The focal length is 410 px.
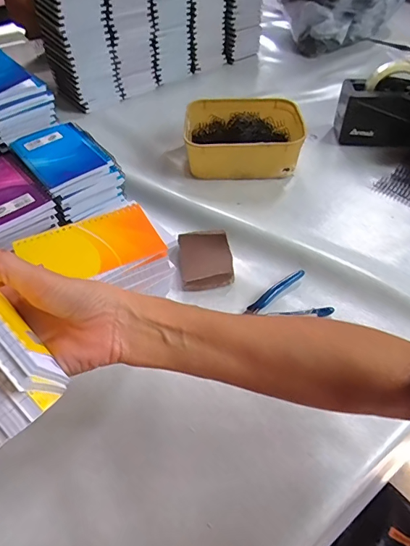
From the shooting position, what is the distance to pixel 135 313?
0.958ft

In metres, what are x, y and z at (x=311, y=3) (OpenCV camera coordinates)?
(0.262, -0.661, 0.978)

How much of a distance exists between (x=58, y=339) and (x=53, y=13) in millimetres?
694

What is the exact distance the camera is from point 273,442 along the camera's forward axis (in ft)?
1.267

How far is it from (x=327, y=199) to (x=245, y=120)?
217 mm

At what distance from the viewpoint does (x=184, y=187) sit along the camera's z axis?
641 mm

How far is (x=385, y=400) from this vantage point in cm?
30.3

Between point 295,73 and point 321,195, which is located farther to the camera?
point 295,73

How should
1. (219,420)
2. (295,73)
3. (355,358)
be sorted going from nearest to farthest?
(355,358) → (219,420) → (295,73)

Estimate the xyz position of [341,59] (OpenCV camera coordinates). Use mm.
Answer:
(345, -541, 1012)

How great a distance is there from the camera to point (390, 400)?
0.302m

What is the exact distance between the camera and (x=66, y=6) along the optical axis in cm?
70.2

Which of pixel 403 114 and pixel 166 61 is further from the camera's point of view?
pixel 166 61

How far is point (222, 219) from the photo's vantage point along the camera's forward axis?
58.6 cm

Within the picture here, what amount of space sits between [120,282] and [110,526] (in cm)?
20.4

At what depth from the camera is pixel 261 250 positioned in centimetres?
55.4

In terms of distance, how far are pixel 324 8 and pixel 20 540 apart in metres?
1.187

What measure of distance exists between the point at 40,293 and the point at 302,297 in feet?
1.095

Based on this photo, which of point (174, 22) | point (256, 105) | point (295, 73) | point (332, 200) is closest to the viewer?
point (332, 200)

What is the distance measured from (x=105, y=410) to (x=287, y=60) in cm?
97.3

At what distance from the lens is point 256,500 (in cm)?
35.5

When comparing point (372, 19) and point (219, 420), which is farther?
point (372, 19)

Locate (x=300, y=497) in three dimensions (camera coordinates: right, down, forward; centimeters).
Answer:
(8.1, 19.1, 35.4)
